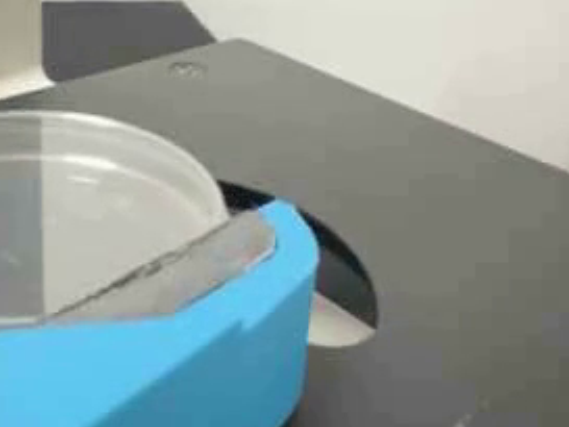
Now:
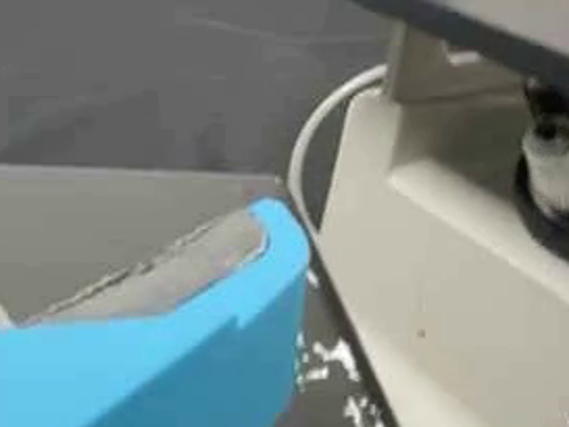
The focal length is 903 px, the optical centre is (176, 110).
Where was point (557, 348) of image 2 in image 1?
out of view
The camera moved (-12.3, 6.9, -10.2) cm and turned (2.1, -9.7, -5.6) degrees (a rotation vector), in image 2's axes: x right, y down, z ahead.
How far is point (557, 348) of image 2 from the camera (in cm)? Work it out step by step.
Same point in image 1: out of view, so can't triangulate
Depth ≈ 30.3 cm
